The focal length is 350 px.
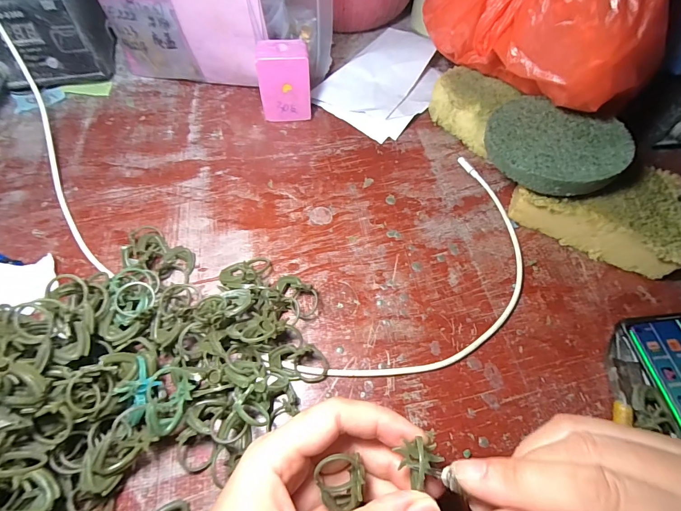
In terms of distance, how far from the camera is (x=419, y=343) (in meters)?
0.260

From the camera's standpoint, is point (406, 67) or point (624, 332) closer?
point (624, 332)

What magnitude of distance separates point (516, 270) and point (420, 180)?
0.395ft

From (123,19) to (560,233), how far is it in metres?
0.454

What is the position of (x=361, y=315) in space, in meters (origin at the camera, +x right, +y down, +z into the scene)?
(0.016, 0.045, 0.269)

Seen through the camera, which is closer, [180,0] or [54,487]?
[54,487]

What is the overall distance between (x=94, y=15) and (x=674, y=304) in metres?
0.609

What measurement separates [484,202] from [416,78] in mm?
178

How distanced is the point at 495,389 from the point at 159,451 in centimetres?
22.2

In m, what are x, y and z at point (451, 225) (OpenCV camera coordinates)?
(0.100, -0.027, 0.318)

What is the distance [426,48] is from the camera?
40.7 centimetres

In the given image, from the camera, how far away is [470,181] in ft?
1.138

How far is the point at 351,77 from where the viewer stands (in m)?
0.405

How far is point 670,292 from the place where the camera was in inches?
11.48

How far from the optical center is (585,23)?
9.13 inches

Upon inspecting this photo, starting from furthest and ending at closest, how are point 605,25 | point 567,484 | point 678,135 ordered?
point 678,135 > point 605,25 > point 567,484

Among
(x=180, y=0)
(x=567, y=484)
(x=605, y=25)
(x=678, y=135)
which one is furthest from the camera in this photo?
(x=678, y=135)

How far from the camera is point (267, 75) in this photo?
33.3cm

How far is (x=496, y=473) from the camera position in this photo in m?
0.136

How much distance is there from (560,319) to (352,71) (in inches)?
13.13

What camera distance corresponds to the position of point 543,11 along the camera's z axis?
0.810 feet

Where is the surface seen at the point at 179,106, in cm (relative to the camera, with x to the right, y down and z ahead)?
(-17.4, -16.2, 38.3)

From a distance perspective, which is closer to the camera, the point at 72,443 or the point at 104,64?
the point at 72,443
